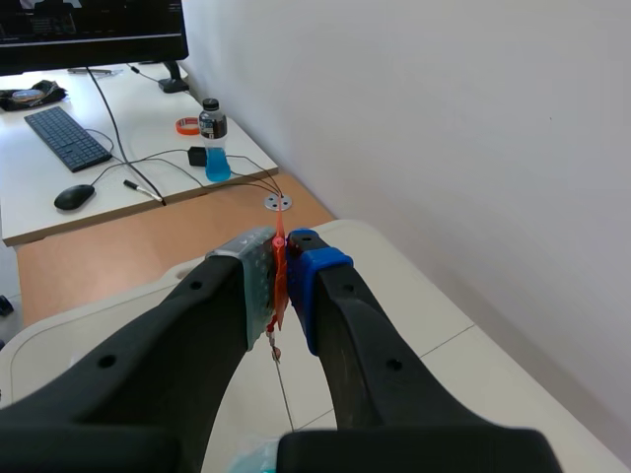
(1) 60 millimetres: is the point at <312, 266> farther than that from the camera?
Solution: Yep.
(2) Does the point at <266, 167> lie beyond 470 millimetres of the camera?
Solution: Yep.
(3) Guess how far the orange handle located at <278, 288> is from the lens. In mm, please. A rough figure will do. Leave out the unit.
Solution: 125
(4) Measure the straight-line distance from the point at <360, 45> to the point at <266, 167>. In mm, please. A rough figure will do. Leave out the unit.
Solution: 501
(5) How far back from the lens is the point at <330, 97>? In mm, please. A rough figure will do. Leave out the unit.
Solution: 871
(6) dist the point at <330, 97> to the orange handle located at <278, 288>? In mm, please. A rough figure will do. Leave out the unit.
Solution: 815
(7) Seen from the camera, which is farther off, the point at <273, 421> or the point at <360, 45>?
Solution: point at <360, 45>
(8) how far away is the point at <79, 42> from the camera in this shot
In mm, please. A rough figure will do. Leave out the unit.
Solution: 1141
